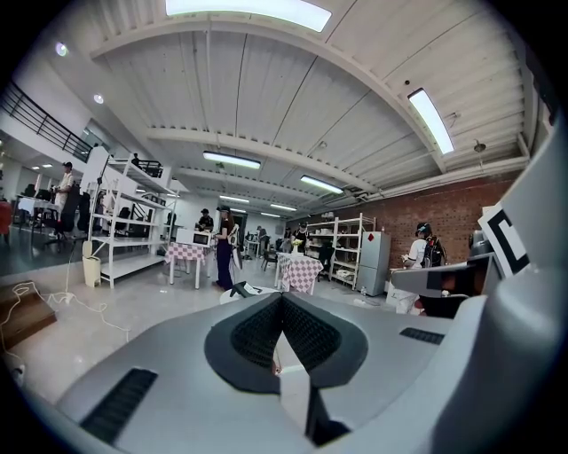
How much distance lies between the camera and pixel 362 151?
214.5 cm

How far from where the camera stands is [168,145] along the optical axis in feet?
7.804

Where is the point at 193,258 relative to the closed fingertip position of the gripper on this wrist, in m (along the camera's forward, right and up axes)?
(1.901, -1.453, -0.454)

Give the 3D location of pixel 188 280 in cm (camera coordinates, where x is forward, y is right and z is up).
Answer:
(227.1, -181.1, -104.3)

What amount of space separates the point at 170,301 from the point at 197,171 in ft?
12.599

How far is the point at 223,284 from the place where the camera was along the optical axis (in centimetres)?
226.7

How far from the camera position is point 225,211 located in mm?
2260

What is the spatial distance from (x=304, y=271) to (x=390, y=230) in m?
2.607

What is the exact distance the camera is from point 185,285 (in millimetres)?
2006

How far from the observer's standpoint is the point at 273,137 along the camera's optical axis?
2214 mm

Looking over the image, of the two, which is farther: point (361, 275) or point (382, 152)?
point (361, 275)

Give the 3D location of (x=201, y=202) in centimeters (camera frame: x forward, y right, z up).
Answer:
(504.5, -325.7, 108.0)

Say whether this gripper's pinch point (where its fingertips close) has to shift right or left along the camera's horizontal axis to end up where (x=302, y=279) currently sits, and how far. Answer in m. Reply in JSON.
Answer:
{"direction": "right", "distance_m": 0.383}

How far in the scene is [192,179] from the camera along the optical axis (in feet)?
14.362

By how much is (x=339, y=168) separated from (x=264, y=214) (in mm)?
3435

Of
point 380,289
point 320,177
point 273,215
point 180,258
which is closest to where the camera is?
point 180,258

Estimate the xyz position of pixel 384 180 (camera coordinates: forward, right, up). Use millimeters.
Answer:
(2916, 2805, 1287)

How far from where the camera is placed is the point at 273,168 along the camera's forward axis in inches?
134.72

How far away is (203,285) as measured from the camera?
224.7 cm

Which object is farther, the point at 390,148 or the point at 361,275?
the point at 361,275

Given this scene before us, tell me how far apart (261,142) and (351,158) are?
1886 mm

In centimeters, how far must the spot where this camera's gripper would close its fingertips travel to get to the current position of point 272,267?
491.7

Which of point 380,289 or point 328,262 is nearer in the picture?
point 380,289

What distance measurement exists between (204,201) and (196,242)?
3.753 metres

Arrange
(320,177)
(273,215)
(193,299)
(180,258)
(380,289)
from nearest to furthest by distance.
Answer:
(193,299)
(180,258)
(380,289)
(320,177)
(273,215)

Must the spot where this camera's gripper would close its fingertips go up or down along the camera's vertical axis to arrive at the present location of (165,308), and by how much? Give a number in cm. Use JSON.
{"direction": "down", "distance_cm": 96.0}

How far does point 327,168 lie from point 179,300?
3.711 metres
